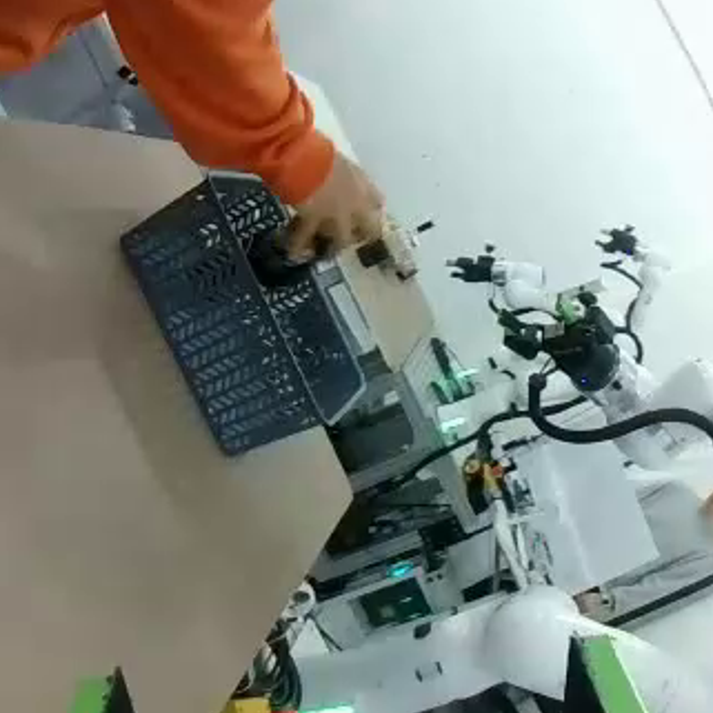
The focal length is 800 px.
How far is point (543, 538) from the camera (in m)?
2.74
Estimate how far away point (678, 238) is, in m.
3.76
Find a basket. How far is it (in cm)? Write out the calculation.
Position in the image: (267, 363)
Endpoints: (185, 194), (301, 429)
Apparent span = √((301 − 185)² + (429 − 194)²) = 262 px
Physical span ≈ 28.0 cm
Distance from the camera = focal length × physical span / apparent span = 800 × 28.0 / 262 = 85.5 cm
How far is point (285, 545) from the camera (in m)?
0.94
